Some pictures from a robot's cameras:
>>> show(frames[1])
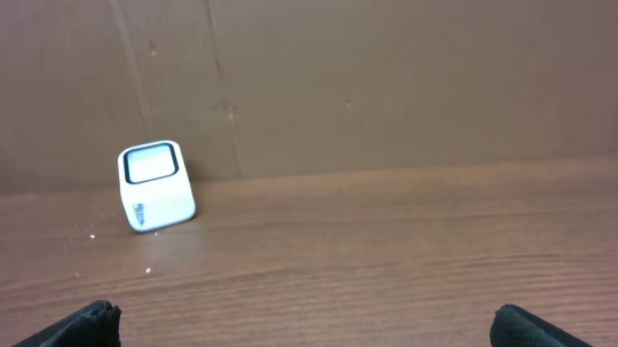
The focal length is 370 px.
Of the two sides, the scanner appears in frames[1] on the left.
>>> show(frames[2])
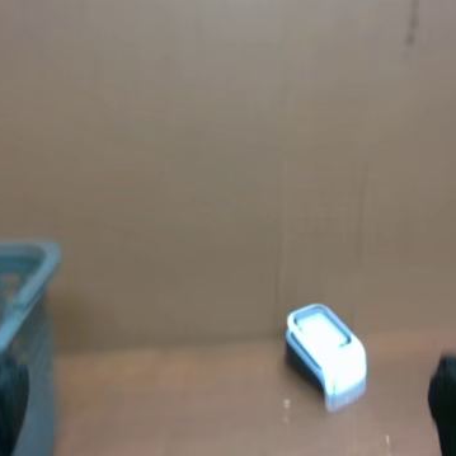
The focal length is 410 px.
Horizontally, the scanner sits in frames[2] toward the right.
